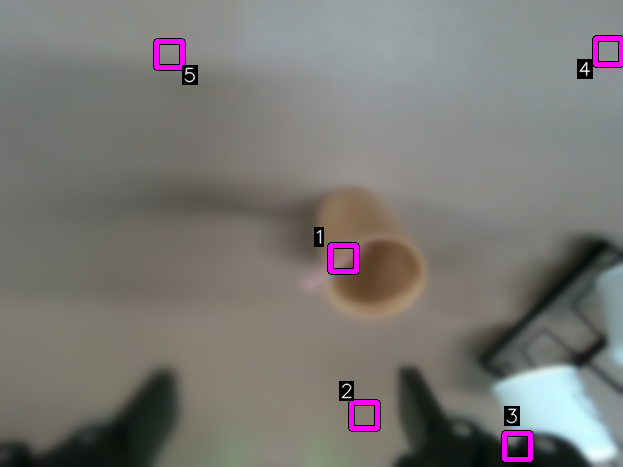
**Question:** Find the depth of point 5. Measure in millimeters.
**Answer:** About 338 mm

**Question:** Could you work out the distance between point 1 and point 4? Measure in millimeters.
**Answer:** About 327 mm

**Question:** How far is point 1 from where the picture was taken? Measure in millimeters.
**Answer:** About 303 mm

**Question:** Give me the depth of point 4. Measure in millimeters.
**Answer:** About 357 mm

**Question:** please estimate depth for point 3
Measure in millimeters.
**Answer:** About 98 mm

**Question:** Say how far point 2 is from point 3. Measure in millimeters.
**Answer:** About 509 mm

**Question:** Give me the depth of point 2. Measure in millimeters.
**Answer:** About 559 mm

